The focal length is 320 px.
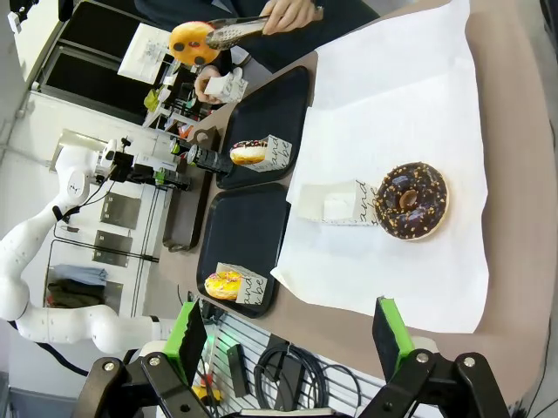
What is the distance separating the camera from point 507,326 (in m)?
0.245

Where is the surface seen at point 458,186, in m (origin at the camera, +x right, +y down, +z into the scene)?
(0.200, -0.032, 0.314)

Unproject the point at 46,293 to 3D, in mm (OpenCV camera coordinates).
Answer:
(-2829, 957, 3011)

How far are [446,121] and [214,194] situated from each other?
0.628 metres

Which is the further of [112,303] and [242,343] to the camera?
[112,303]

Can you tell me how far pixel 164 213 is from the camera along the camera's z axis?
13.187 ft

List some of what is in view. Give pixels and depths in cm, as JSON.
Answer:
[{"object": "chocolate donut", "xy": [410, 200], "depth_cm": 34.2}, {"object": "white paper", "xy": [410, 95], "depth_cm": 39.2}]

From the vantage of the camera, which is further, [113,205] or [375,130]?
[113,205]

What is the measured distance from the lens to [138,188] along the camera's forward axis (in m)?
3.834

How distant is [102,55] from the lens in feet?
11.254

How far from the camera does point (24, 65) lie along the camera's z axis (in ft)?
8.570

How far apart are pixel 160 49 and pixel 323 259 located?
294.6cm

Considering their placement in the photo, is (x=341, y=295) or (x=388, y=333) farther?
(x=341, y=295)

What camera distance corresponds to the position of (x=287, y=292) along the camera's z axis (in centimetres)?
52.9

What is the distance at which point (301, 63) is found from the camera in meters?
0.660

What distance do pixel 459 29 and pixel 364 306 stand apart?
389 millimetres

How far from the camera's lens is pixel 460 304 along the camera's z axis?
0.943 ft

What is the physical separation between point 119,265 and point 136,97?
2228 mm
